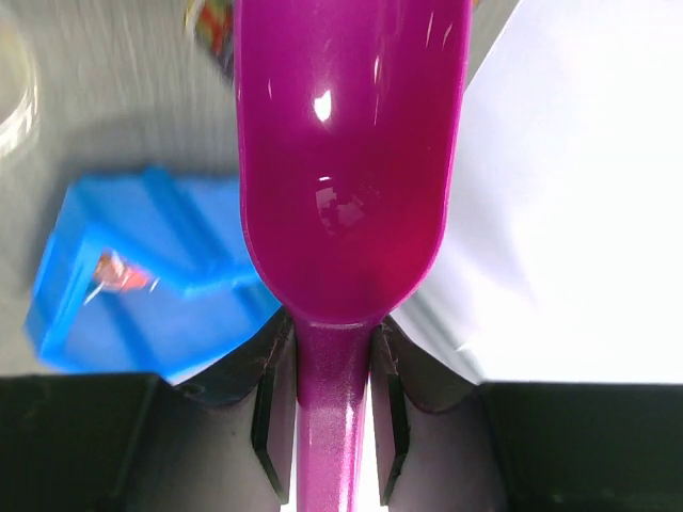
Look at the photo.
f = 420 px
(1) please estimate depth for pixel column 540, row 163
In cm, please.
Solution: 52.1 centimeters
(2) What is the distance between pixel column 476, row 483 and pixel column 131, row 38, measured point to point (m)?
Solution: 0.266 meters
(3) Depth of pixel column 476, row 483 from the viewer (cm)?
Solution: 3.8 centimeters
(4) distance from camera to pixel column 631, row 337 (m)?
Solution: 0.530 meters
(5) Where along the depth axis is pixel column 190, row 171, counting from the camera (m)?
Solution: 0.342 meters
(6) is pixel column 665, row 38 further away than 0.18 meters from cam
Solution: yes
